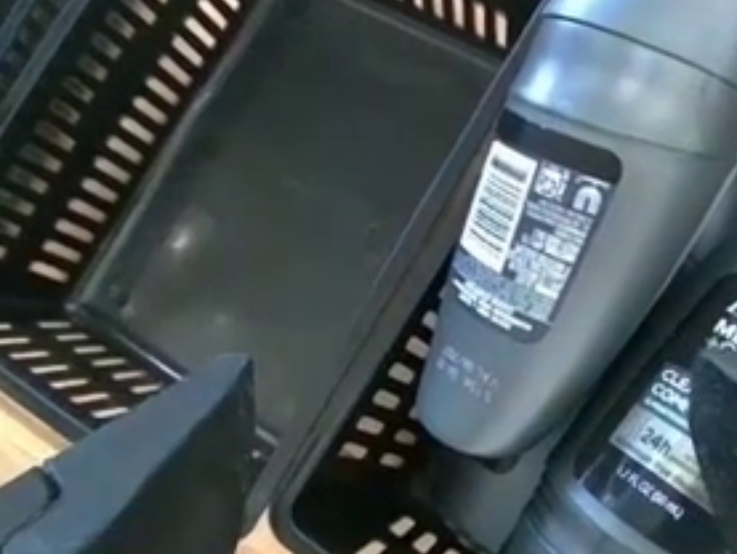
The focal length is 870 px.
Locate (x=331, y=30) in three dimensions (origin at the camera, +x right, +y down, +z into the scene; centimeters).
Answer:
(-1.1, -7.6, 26.7)

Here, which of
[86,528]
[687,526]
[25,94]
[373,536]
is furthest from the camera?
[25,94]

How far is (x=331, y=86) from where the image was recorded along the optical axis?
26.4 centimetres

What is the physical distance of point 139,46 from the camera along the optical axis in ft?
0.806

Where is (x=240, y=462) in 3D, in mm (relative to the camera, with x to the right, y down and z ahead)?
(-14, 21, 99)

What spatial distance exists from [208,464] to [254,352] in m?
0.166

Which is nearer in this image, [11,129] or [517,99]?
[517,99]

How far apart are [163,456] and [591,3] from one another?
11.8 cm

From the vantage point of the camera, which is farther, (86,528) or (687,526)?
(687,526)

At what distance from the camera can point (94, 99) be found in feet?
0.796

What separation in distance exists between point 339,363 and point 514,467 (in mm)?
45

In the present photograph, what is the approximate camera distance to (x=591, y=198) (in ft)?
0.506

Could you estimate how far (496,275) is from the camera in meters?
0.165

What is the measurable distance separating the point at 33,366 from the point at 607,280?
14.3 cm

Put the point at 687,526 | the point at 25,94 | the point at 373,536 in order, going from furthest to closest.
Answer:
1. the point at 25,94
2. the point at 373,536
3. the point at 687,526

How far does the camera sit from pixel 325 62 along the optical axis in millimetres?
266

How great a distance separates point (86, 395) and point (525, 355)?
113mm

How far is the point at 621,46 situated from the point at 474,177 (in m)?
0.050

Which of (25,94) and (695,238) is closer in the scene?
(695,238)

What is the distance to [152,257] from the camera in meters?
0.265

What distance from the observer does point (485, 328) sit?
0.168 m

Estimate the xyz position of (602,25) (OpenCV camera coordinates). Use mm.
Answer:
(43, -46, 154)

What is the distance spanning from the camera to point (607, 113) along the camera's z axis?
0.500 feet
